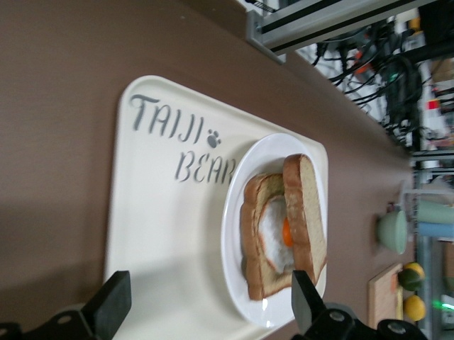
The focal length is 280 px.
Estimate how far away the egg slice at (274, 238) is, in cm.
31.8
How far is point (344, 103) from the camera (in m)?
0.597
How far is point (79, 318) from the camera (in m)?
0.104
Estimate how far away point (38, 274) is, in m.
0.172
